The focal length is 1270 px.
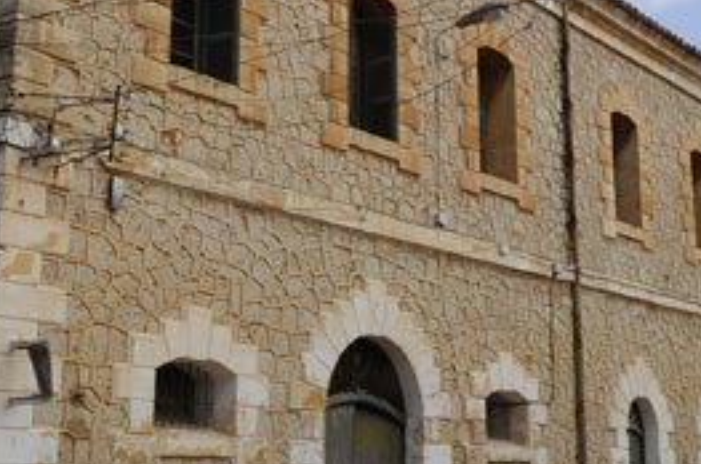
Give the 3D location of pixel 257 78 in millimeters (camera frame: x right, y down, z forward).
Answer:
(-724, -1199, 9951)

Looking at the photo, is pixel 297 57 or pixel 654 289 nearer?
pixel 297 57

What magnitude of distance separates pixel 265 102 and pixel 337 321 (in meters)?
1.86

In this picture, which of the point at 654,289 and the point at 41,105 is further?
the point at 654,289

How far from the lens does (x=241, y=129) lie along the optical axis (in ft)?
31.9

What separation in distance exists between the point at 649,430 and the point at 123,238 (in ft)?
27.3

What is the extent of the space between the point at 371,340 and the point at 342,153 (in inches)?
64.7

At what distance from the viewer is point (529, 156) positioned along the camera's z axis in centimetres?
1330

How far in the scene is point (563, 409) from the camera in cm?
1310

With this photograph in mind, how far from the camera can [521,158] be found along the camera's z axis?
13.1 m

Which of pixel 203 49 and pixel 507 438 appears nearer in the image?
pixel 203 49

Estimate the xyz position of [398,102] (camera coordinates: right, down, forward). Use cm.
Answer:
(44, -118, 1152)

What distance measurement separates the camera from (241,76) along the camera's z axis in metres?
9.82

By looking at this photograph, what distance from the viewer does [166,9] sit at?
30.5 feet

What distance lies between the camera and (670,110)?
16.5 m

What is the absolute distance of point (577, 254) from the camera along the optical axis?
45.1 ft

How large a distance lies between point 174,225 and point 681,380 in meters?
8.70

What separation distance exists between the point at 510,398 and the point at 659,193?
182 inches

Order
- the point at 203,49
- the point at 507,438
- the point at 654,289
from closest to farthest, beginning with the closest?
1. the point at 203,49
2. the point at 507,438
3. the point at 654,289

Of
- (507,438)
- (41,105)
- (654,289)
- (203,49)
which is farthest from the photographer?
(654,289)

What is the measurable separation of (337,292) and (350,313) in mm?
239

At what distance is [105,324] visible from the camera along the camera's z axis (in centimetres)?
845

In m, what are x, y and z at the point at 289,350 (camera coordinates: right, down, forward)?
(-0.46, 0.90, 9.87)
